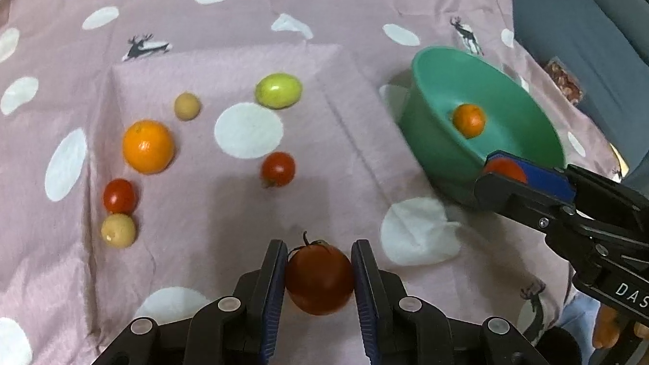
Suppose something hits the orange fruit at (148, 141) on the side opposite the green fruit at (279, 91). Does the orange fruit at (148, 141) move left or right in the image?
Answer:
right
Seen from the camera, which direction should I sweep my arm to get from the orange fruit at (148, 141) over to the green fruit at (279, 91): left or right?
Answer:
right
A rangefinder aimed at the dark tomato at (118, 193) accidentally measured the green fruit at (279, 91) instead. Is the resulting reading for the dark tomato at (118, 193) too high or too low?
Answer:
too high
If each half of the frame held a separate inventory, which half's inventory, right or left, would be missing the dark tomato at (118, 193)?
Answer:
right
